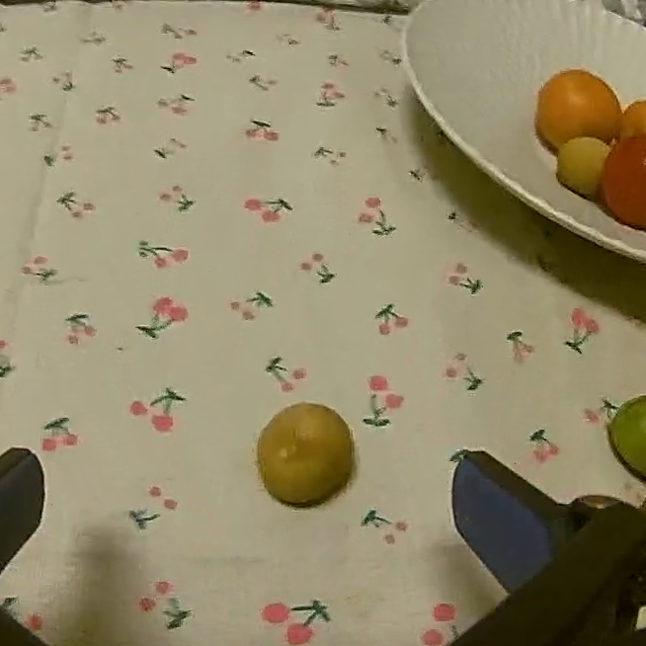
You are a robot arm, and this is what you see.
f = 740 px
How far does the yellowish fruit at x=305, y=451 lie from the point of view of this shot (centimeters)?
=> 19.7cm.
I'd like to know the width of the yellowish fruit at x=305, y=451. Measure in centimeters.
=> 2.8cm.
